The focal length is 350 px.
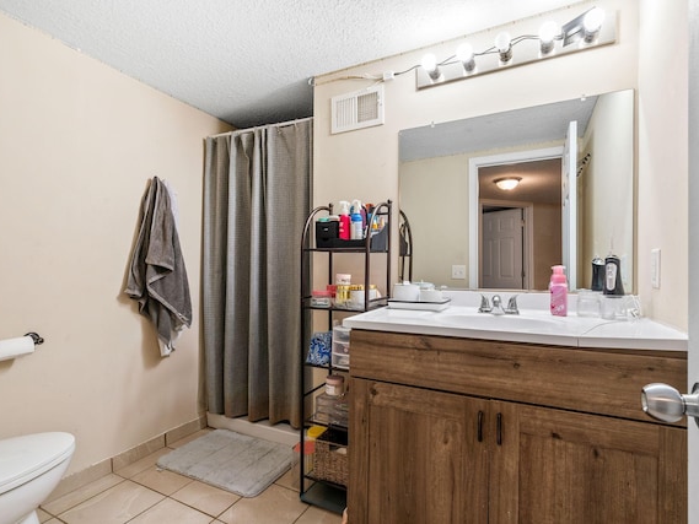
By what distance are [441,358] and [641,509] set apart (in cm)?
61

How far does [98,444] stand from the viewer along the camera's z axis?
193cm

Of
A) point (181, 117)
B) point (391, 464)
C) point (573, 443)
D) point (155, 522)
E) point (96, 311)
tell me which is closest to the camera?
point (573, 443)

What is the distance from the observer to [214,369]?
2461 millimetres

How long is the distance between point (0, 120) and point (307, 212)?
1.49 meters

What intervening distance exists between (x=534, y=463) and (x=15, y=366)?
7.12ft

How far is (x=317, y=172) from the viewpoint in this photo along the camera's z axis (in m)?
2.13

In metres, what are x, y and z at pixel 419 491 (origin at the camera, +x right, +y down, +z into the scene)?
(0.23, 0.76, 1.16)

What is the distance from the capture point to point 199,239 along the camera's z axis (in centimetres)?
254

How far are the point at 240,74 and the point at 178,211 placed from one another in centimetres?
97

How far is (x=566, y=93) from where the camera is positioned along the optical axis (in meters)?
1.52

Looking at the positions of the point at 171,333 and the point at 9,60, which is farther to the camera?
the point at 171,333

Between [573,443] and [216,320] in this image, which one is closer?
[573,443]

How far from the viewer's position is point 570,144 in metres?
1.52

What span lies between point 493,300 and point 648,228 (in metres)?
0.61

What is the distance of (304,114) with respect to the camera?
103 inches

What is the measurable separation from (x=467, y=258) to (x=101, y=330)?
2.01m

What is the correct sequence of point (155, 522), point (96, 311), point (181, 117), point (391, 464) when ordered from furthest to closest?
point (181, 117) > point (96, 311) > point (155, 522) > point (391, 464)

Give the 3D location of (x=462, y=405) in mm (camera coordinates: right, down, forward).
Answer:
(361, 459, 1108)

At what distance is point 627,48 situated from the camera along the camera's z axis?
4.68 ft

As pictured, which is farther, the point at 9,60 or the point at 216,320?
the point at 216,320

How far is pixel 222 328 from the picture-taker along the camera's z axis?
250 cm

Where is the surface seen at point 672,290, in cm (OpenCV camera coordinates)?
(102, 9, 108)
